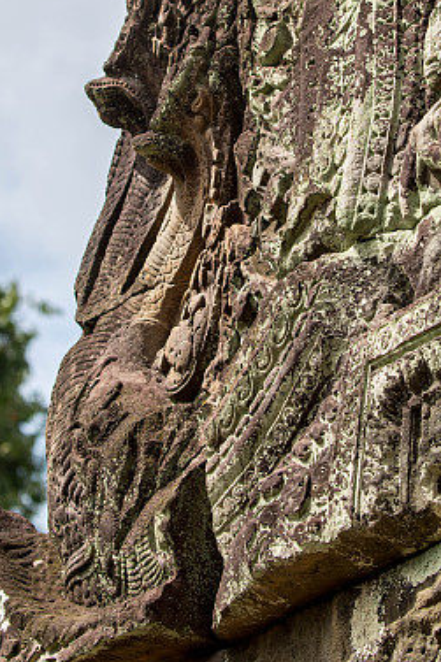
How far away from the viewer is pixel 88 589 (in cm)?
339

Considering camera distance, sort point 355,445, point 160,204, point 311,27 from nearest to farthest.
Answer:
point 355,445
point 311,27
point 160,204

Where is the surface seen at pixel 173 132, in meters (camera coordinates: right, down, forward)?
(-0.12, -0.50, 3.80)

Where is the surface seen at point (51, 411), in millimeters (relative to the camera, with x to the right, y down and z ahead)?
(-424, 201, 3870)

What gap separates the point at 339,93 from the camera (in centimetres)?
323

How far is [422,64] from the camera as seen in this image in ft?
10.1

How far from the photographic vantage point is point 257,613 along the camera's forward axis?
2.97 meters

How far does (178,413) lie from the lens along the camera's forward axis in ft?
11.5

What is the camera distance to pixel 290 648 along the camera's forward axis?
2.95m

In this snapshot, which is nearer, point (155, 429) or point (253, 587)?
point (253, 587)

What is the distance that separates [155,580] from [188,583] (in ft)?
0.23

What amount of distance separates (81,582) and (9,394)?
7.88m

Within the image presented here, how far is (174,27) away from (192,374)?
929 millimetres

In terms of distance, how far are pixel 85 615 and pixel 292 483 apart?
680 millimetres

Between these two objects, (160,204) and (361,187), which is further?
(160,204)

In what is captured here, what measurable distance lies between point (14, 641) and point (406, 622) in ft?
3.81

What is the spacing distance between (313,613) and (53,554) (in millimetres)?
984

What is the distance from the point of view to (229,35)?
3.76 m

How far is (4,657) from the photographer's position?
137 inches

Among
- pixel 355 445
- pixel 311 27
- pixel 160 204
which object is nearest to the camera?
pixel 355 445

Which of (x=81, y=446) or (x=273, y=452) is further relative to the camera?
(x=81, y=446)

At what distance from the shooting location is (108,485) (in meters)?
3.42

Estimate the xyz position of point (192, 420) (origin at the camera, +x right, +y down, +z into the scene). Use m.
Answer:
(-0.06, 0.20, 3.46)
